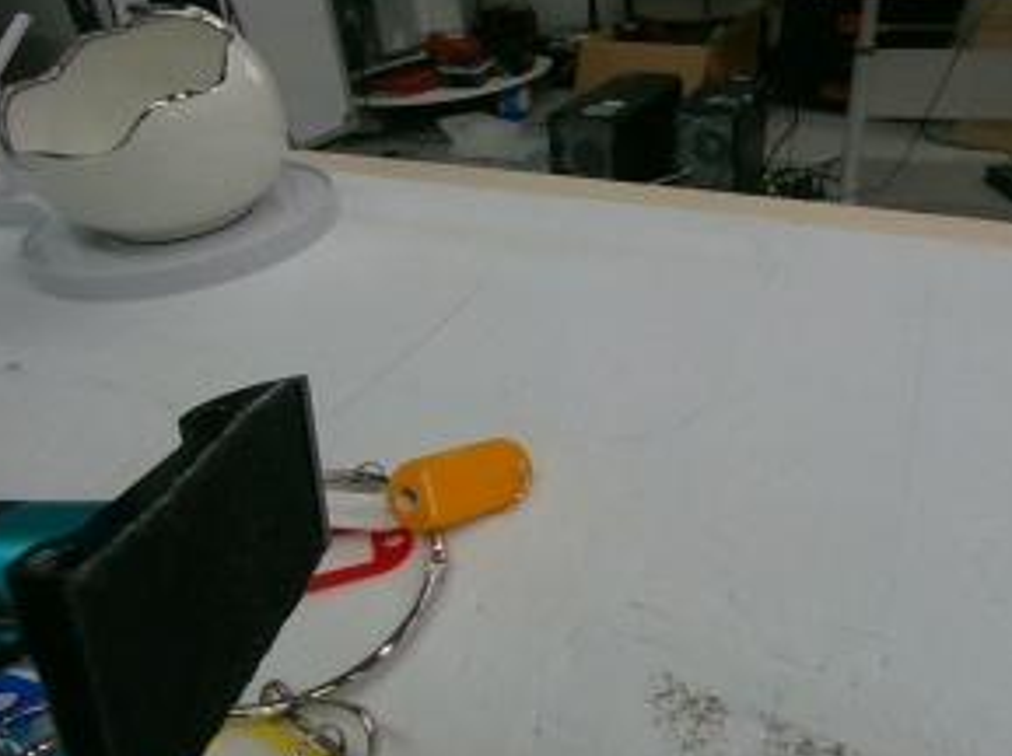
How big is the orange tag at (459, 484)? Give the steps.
Actual size: about 4.5 cm
Edges: (389, 506), (529, 463)
Size in pixels = sqrt((529 - 389)^2 + (506 - 463)^2) = 146 px
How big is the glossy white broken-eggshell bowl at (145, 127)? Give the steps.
Actual size: about 12.8 cm
Edges: (30, 188), (271, 77)
Size in pixels = sqrt((271 - 30)^2 + (188 - 77)^2) = 265 px
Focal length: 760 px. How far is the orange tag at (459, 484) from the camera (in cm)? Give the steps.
Distance from the camera = focal length * actual size / size in pixels = 760 * 4.5 / 146 = 23.4 cm
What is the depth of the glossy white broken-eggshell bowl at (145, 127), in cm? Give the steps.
Distance from the camera = focal length * actual size / size in pixels = 760 * 12.8 / 265 = 36.7 cm
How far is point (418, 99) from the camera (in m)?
2.658
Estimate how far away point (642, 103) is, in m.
1.696
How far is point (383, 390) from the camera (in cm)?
30.1
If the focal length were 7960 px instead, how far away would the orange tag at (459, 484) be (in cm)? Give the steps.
Distance from the camera = focal length * actual size / size in pixels = 7960 * 4.5 / 146 = 245.3 cm
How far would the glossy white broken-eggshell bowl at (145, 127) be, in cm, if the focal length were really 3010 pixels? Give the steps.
Distance from the camera = focal length * actual size / size in pixels = 3010 * 12.8 / 265 = 145.4 cm
